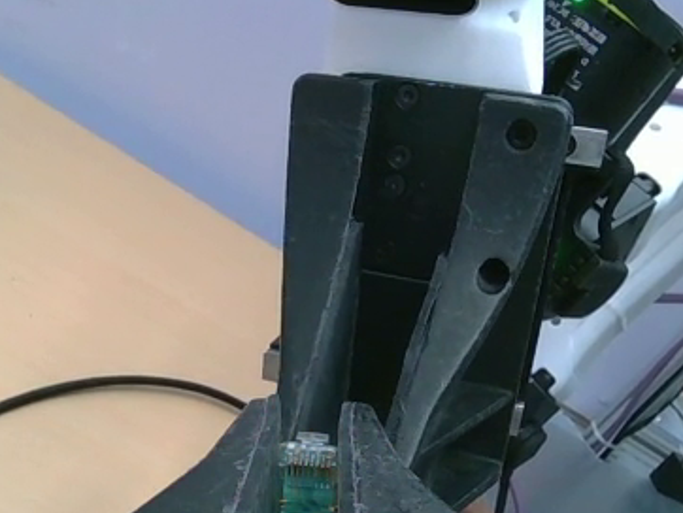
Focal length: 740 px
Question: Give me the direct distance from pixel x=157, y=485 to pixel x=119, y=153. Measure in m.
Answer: Just about 0.429 meters.

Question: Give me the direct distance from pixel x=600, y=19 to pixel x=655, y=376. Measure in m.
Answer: Just about 0.641 meters.

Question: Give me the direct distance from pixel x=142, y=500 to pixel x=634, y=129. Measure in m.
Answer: Just about 0.326 meters.

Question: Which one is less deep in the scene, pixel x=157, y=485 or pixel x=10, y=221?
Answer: Pixel x=157, y=485 is closest.

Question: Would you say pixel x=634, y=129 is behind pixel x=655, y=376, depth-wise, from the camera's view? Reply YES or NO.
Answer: NO

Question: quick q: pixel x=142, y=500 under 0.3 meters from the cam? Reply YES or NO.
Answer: NO

